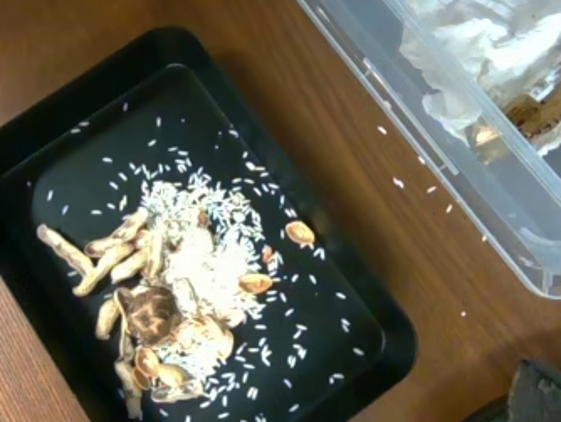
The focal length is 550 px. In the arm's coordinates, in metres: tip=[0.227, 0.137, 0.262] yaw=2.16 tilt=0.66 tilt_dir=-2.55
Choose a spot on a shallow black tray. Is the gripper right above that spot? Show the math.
Shallow black tray: at (39, 175)
Where the gripper would land: (246, 335)
Error right in the image ≈ -0.147 m
Error up in the image ≈ 0.108 m
Image right, in the arm's axes = (cos(yaw), sin(yaw)) = (cos(2.16), sin(2.16)) = (-0.556, 0.831)
Image up, in the arm's axes = (-sin(yaw), cos(yaw)) = (-0.831, -0.556)
Move = error right × image right + error up × image up = -0.147 × (-0.556, 0.831) + 0.108 × (-0.831, -0.556) = (-0.008, -0.182) m
Target = tip + move = (0.227, 0.137) + (-0.008, -0.182) = (0.219, -0.045) m
Length of the move = √((-0.008)² + (-0.182)²) = 0.182 m
Lined up (within 0.02 m)? 0.182 ≥ 0.02, so no
